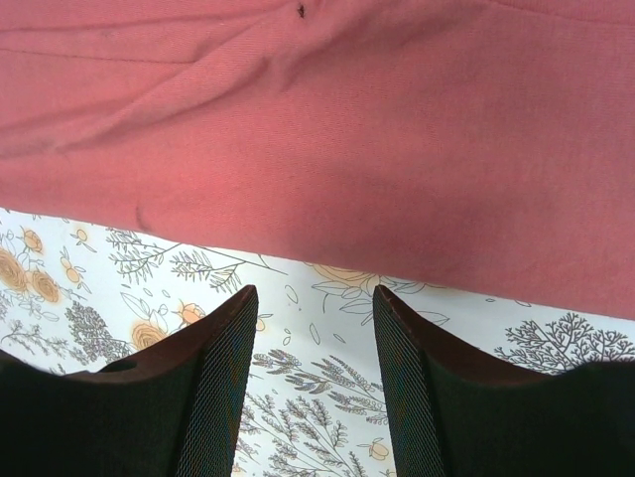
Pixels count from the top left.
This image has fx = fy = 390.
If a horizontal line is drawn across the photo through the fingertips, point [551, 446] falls below it.
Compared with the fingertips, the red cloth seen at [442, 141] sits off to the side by 46 mm right.
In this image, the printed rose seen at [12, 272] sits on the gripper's left.
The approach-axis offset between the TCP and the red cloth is 36 mm.
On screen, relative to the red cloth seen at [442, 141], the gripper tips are lower.
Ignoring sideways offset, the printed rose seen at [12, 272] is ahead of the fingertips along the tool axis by 96 mm.
